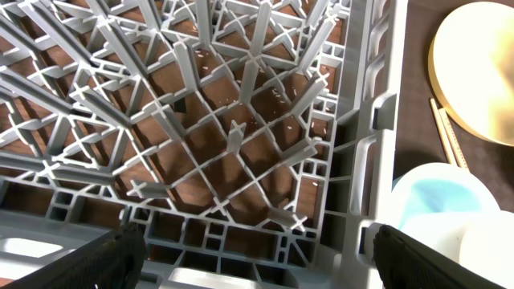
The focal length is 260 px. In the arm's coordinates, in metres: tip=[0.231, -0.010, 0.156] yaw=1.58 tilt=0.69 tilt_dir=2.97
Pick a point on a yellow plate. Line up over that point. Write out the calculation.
Yellow plate: at (471, 47)
Going straight down, the gripper lands at: (233, 216)
Error right in the image ~ 0.285 m
Error up in the image ~ 0.200 m
Image right, in the arm's axes = (cos(yaw), sin(yaw)) = (cos(1.58), sin(1.58)) = (-0.009, 1.000)
Image up, in the arm's axes = (-sin(yaw), cos(yaw)) = (-1.000, -0.009)
Move = error right * image right + error up * image up = 0.285 * (-0.009, 1.000) + 0.200 * (-1.000, -0.009) = (-0.203, 0.283) m
Goal = tip + move = (0.231, -0.010) + (-0.203, 0.283) = (0.028, 0.273) m
Length of the move = sqrt((-0.203)**2 + 0.283**2) = 0.348 m
Lined up to begin with (within 0.02 m)? 0.348 >= 0.02, so no
